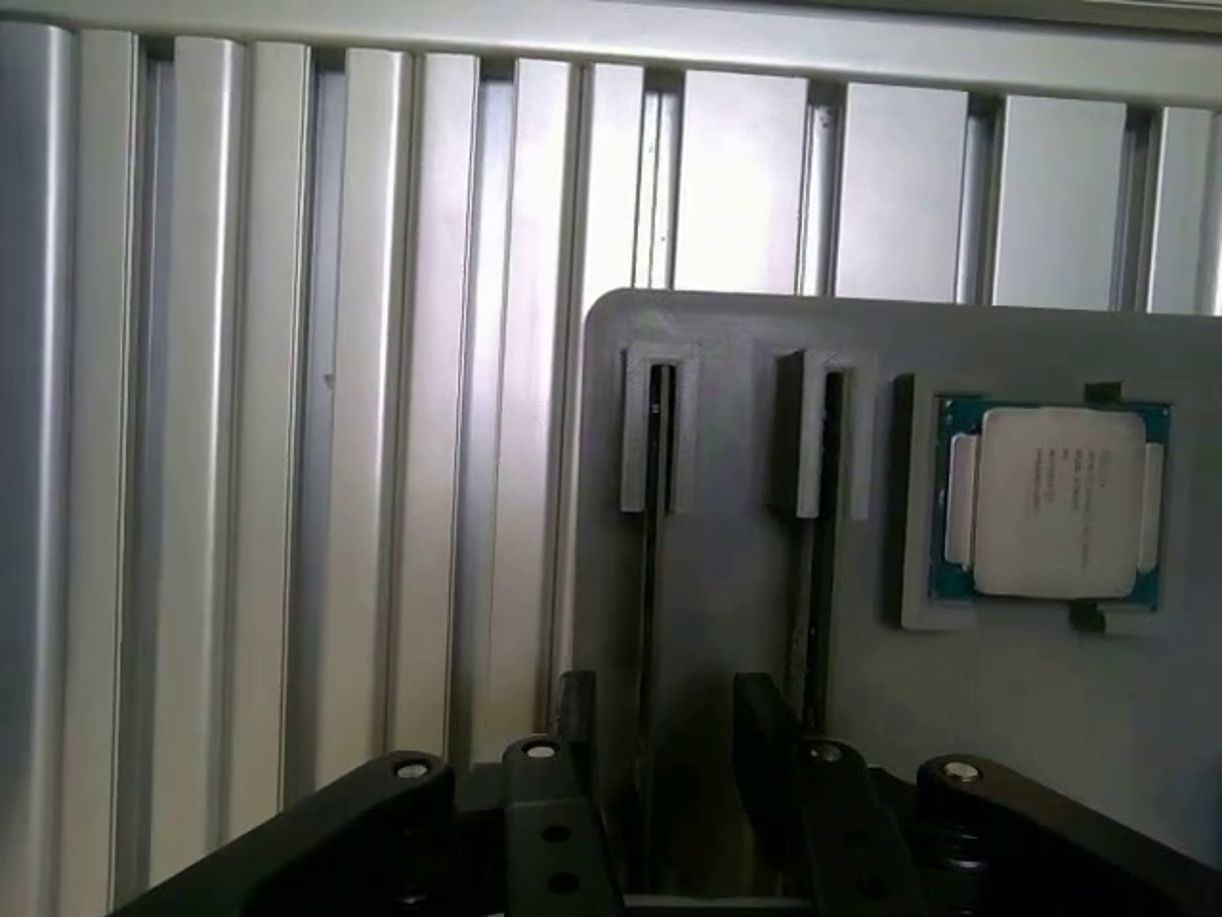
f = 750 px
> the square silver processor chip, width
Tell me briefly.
About 38 mm.
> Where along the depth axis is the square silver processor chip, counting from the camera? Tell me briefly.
Looks like 165 mm.
